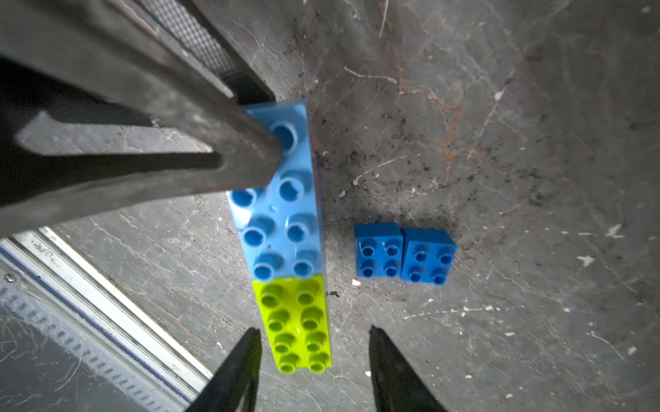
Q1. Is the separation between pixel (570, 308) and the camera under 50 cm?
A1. Yes.

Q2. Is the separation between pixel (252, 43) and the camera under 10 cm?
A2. No.

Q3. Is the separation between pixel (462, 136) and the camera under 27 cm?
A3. Yes.

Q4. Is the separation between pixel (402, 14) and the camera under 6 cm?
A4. No.

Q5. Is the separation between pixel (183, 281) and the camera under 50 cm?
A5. Yes.

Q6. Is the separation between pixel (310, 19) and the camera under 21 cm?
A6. Yes.

